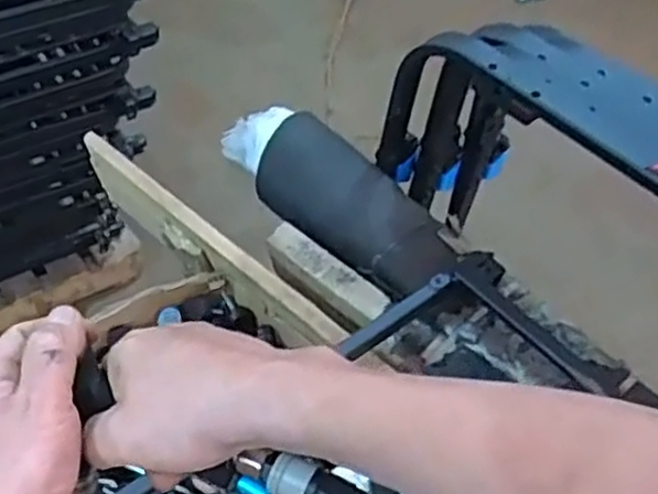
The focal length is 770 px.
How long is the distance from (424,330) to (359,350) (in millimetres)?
82

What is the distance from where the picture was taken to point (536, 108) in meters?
0.793

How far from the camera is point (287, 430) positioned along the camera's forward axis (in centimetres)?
34.7

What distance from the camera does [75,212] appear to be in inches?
69.39

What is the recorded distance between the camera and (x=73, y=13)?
1347 millimetres

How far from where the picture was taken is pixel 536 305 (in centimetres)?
87.8

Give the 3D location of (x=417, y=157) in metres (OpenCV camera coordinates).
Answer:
(0.104, -0.111, 1.048)

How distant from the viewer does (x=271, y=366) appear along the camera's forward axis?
36.4 centimetres

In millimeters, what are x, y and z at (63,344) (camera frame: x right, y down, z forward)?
(-142, 52, 393)

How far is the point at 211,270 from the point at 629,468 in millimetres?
636

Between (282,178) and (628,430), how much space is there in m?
0.709

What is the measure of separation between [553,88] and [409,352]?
29.5 cm

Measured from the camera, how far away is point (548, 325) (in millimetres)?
861

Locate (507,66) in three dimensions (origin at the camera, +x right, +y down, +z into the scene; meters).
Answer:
(0.166, -0.172, 0.827)

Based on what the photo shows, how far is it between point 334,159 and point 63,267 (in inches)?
39.05

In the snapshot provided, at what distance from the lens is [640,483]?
315 millimetres

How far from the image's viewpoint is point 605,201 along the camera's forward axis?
194.5 cm

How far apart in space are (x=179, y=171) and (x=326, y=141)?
1163 millimetres
